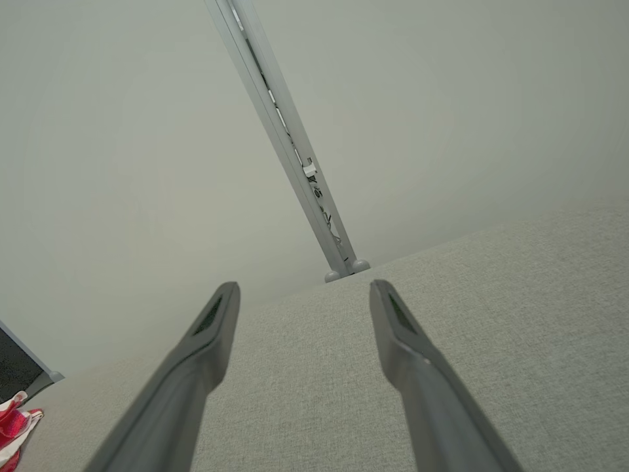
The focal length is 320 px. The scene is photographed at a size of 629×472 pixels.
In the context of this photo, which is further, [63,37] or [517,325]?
[63,37]

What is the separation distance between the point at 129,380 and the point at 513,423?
480 millimetres

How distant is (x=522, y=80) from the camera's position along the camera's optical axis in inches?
23.95

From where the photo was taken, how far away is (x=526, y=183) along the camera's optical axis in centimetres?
68.2

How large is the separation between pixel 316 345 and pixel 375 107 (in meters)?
0.486

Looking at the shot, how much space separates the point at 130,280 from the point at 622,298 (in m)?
0.924

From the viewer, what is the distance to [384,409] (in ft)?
0.801

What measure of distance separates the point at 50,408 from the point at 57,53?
0.656m

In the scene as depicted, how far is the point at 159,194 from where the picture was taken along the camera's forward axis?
724mm

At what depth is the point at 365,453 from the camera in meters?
0.218

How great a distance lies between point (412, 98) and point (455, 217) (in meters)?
0.265

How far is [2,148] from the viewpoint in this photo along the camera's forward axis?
2.268 ft

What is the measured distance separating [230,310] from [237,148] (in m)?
0.638

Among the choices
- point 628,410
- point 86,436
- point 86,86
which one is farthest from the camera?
point 86,86

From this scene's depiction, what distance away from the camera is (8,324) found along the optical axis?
2.925ft

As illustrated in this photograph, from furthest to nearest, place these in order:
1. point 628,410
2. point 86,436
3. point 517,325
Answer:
point 86,436, point 517,325, point 628,410

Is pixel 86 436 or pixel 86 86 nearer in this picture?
pixel 86 436

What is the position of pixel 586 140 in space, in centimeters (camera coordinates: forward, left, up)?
(63.9, -51.8, 18.2)

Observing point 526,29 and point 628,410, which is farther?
point 526,29

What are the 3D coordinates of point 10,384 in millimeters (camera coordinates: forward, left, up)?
(1465, 1545, -747)

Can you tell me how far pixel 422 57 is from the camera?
0.606m

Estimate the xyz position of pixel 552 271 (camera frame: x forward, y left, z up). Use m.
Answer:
(0.318, -0.229, -0.034)

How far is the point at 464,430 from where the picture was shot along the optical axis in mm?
59
